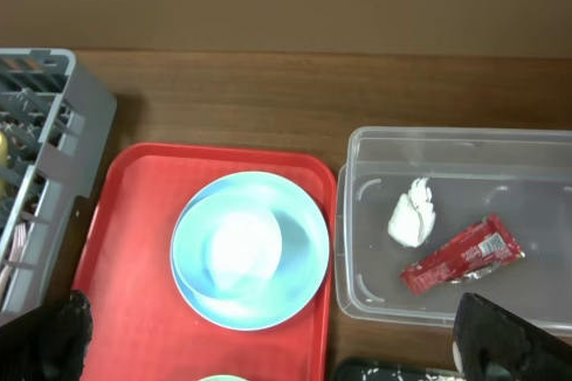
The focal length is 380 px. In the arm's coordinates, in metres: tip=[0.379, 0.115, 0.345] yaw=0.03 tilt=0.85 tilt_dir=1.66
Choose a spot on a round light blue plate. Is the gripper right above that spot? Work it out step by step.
Round light blue plate: at (256, 312)
Where the gripper would land: (294, 334)
Offset right in the picture ≈ -0.041 m
Offset up in the picture ≈ 0.022 m
Picture right, in the arm's axes = (cos(yaw), sin(yaw)) = (cos(0.03), sin(0.03)) = (1.000, 0.030)
Picture up, in the arm's axes = (-sin(yaw), cos(yaw)) = (-0.030, 1.000)
Move = offset right · picture right + offset up · picture up = -0.041 · (1.000, 0.030) + 0.022 · (-0.030, 1.000) = (-0.042, 0.021) m
New position = tip + move = (0.379, 0.115) + (-0.042, 0.021) = (0.337, 0.136) m
Length of the move = √((-0.042)² + 0.021²) = 0.047 m
Lined up (within 0.02 m)? 0.047 ≥ 0.02, so no
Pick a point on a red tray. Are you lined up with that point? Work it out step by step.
Red tray: at (157, 345)
Where the gripper would land: (294, 334)
Offset right in the picture ≈ -0.153 m
Offset up in the picture ≈ -0.012 m
Picture right, in the arm's axes = (cos(yaw), sin(yaw)) = (cos(0.03), sin(0.03)) = (1.000, 0.030)
Picture up, in the arm's axes = (-sin(yaw), cos(yaw)) = (-0.030, 1.000)
Move = offset right · picture right + offset up · picture up = -0.153 · (1.000, 0.030) + (-0.012) · (-0.030, 1.000) = (-0.153, -0.017) m
New position = tip + move = (0.379, 0.115) + (-0.153, -0.017) = (0.226, 0.098) m
Length of the move = √((-0.153)² + (-0.017)²) = 0.154 m
Lined up (within 0.02 m)? 0.154 ≥ 0.02, so no
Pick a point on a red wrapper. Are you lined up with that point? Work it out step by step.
Red wrapper: at (484, 246)
Where the gripper would land: (294, 334)
Offset right in the picture ≈ 0.212 m
Offset up in the picture ≈ 0.090 m
Picture right, in the arm's axes = (cos(yaw), sin(yaw)) = (cos(0.03), sin(0.03)) = (1.000, 0.030)
Picture up, in the arm's axes = (-sin(yaw), cos(yaw)) = (-0.030, 1.000)
Move = offset right · picture right + offset up · picture up = 0.212 · (1.000, 0.030) + 0.090 · (-0.030, 1.000) = (0.209, 0.096) m
New position = tip + move = (0.379, 0.115) + (0.209, 0.096) = (0.588, 0.211) m
Length of the move = √(0.209² + 0.096²) = 0.230 m
Lined up (within 0.02 m)? 0.230 ≥ 0.02, so no
